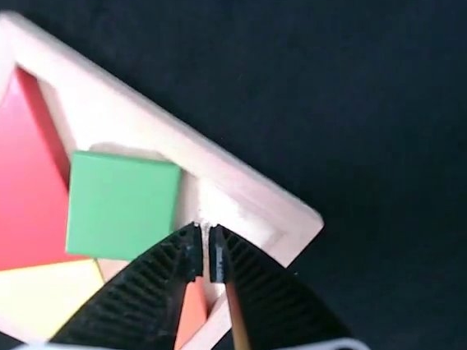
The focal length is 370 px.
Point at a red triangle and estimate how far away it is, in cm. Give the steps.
Position in the image: (12, 192)
Endpoints: (4, 96), (27, 266)
Apparent size = sqrt((27 - 4)^2 + (266 - 96)^2) = 172 px
Physical size: about 6.6 cm
Depth = focal length * physical size / apparent size = 370 * 6.6 / 172 = 14.2 cm
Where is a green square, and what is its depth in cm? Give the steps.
Position in the image: (121, 204)
Endpoints: (69, 201), (174, 214)
Apparent size = sqrt((174 - 69)^2 + (214 - 201)^2) = 106 px
Physical size: about 3.7 cm
Depth = focal length * physical size / apparent size = 370 * 3.7 / 106 = 12.9 cm
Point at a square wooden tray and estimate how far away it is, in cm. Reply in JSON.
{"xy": [242, 187], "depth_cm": 13.2}
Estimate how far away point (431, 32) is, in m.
0.116
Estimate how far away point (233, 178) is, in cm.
13.1
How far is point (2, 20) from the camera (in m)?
0.112
